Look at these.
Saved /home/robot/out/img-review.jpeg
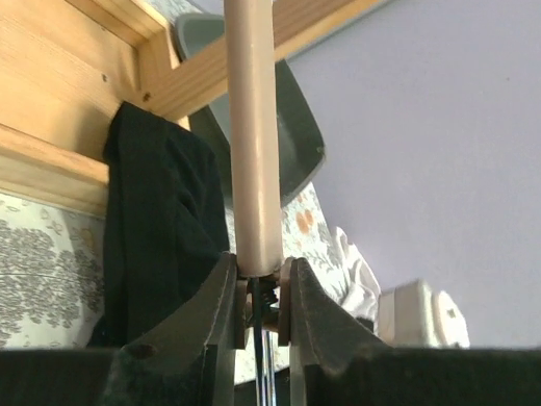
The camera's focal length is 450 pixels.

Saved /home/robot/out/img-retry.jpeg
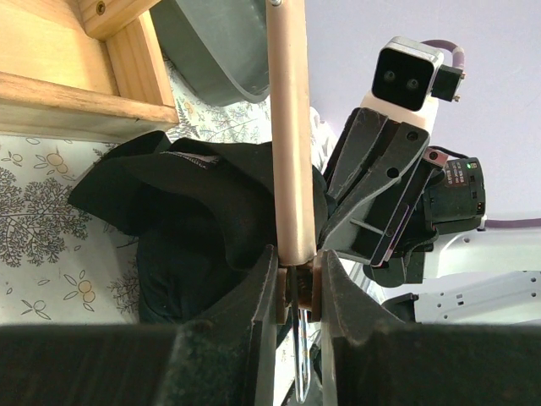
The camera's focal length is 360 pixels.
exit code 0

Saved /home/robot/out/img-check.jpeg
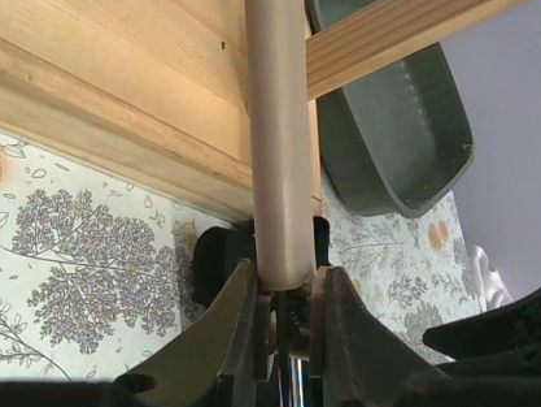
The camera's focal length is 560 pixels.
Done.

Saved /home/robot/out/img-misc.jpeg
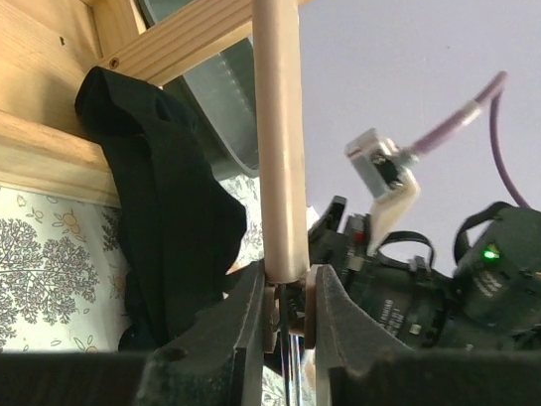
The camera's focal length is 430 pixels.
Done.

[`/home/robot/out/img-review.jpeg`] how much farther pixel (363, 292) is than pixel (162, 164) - 46.0 cm
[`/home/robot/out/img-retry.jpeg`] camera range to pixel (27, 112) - 23.6 cm
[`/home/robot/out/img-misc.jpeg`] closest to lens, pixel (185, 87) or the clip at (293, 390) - the clip at (293, 390)
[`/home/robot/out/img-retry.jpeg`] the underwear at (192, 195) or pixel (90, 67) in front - the underwear at (192, 195)
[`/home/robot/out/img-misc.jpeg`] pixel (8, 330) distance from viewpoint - 24.2 cm
